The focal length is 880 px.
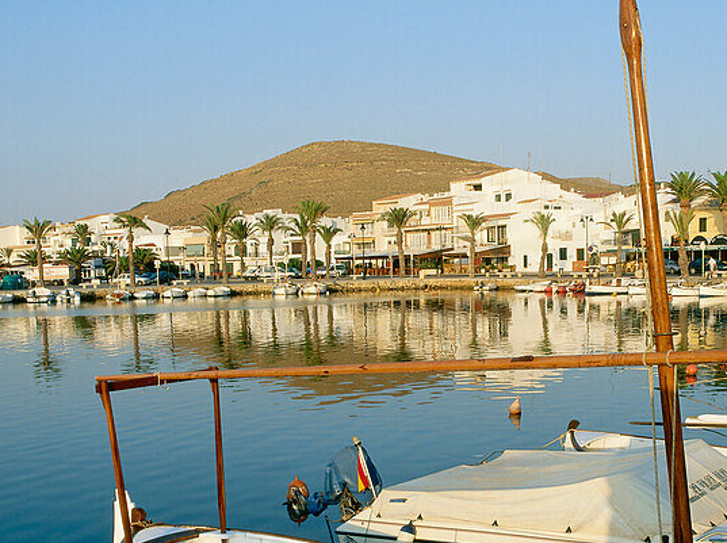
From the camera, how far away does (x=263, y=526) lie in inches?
790

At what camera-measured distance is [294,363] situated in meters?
49.2

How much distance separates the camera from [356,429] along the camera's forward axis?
3056 centimetres

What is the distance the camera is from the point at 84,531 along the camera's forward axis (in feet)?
65.8

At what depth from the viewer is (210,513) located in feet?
69.0

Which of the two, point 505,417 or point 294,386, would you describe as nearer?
point 505,417

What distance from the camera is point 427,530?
14082 millimetres

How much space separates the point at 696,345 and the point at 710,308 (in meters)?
26.4

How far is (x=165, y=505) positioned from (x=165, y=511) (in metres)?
0.50

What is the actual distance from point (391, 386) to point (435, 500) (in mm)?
25777

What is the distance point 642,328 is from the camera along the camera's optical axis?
61070 mm

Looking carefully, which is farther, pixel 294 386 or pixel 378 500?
pixel 294 386

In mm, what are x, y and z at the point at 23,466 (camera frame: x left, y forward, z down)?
(9905, 26817, 5819)

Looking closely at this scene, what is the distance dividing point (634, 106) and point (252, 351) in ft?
163

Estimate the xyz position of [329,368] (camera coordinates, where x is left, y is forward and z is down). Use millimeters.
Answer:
(429, 11659, 1302)

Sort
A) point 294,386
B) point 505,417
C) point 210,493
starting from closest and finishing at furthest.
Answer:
point 210,493
point 505,417
point 294,386

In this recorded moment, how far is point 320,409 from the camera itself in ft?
115

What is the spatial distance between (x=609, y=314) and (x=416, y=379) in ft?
114

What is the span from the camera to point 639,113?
741cm

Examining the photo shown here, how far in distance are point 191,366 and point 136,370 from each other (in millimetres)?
2878

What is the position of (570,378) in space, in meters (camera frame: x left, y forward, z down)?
(-10.11, 41.72, 5.21)

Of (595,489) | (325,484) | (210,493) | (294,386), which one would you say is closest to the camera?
(595,489)

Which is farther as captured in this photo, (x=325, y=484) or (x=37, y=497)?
(x=37, y=497)
